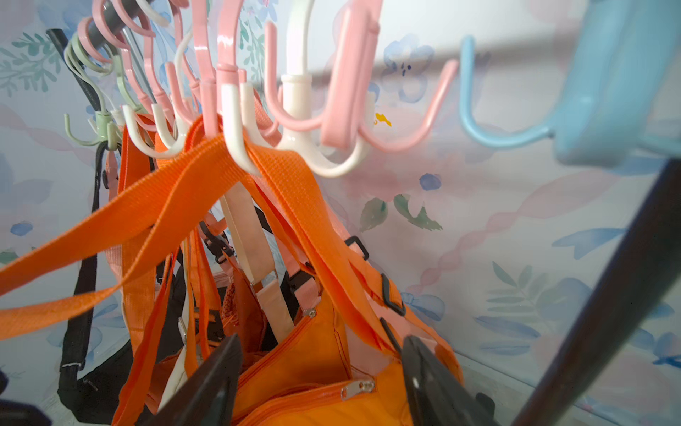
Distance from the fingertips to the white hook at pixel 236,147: 8.5 centimeters.
